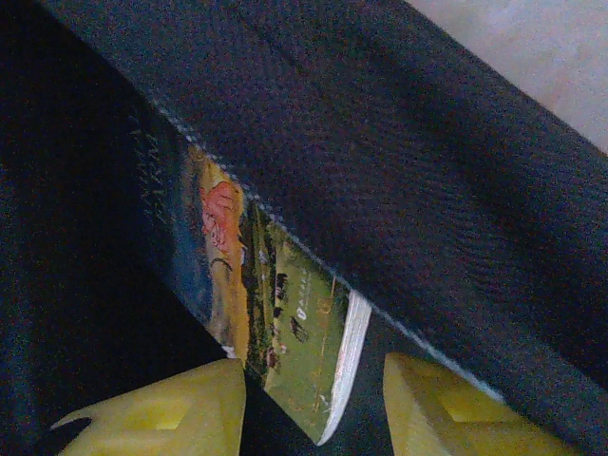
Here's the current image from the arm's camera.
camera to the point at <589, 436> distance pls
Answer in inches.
2.1 inches

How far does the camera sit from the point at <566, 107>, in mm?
95 millimeters

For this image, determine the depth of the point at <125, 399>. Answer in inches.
2.8 inches

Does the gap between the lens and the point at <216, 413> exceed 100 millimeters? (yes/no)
no

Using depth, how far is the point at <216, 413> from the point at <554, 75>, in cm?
11.3 centimeters

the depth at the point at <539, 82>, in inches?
3.9 inches

